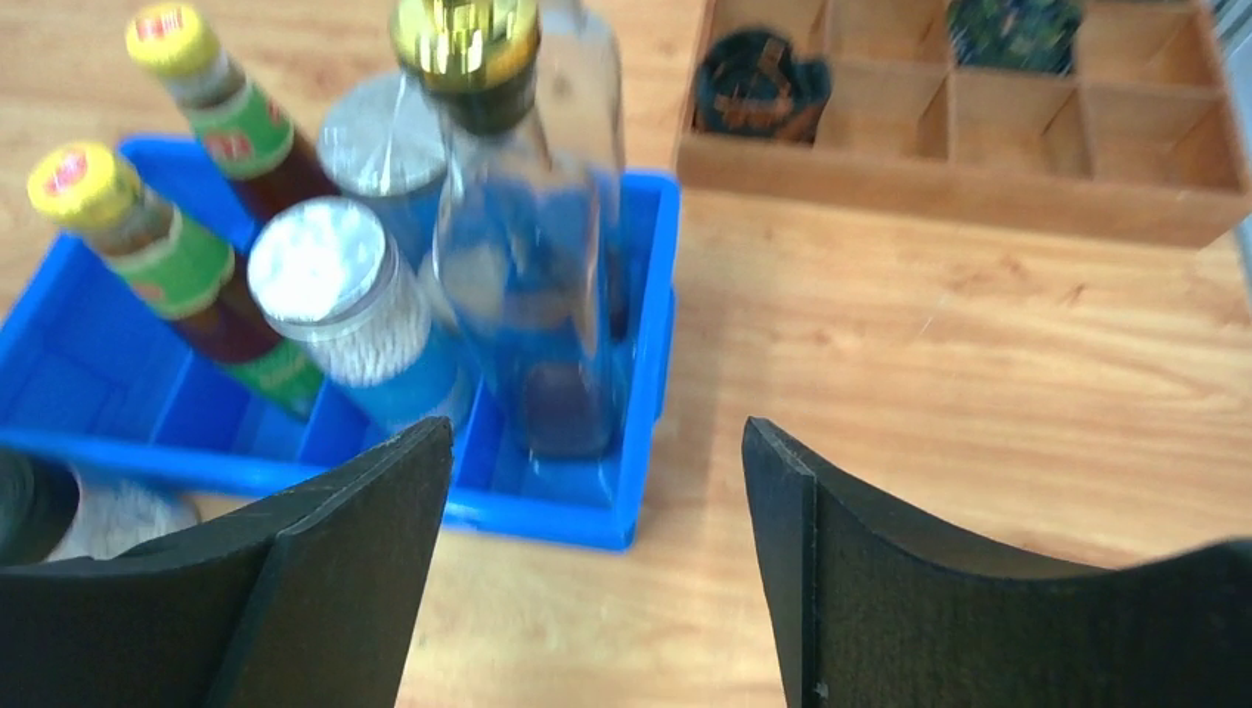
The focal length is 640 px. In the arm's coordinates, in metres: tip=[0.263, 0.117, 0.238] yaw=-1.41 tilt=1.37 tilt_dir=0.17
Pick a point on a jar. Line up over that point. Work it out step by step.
Jar: pixel (332, 280)
Spot straight below the gripper: (633, 584)
Offset right in the image ≈ -0.111 m
Offset up in the image ≈ 0.088 m
Image right, in the arm's axes = (cos(yaw), sin(yaw)) = (cos(-1.41), sin(-1.41)) = (0.160, -0.987)
Image up, in the arm's axes = (-sin(yaw), cos(yaw)) = (0.987, 0.160)
Move = offset right × image right + offset up × image up = -0.111 × (0.160, -0.987) + 0.088 × (0.987, 0.160) = (0.069, 0.124) m
Goal = tip + move = (0.263, 0.117) + (0.069, 0.124) = (0.332, 0.241) m
Distance to move = √(0.069² + 0.124²) = 0.142 m
Already lined up (within 0.02 m)? 0.142 ≥ 0.02, so no
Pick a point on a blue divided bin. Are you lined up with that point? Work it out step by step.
Blue divided bin: pixel (123, 406)
Spot straight below the gripper: (633, 584)
Offset right in the image ≈ -0.313 m
Offset up in the image ≈ 0.101 m
Image right, in the arm's axes = (cos(yaw), sin(yaw)) = (cos(-1.41), sin(-1.41)) = (0.160, -0.987)
Image up, in the arm's axes = (-sin(yaw), cos(yaw)) = (0.987, 0.160)
Move = offset right × image right + offset up × image up = -0.313 × (0.160, -0.987) + 0.101 × (0.987, 0.160) = (0.050, 0.325) m
Goal = tip + move = (0.263, 0.117) + (0.050, 0.325) = (0.313, 0.442) m
Distance to move = √(0.050² + 0.325²) = 0.329 m
Lined up (within 0.02 m)? 0.329 ≥ 0.02, so no
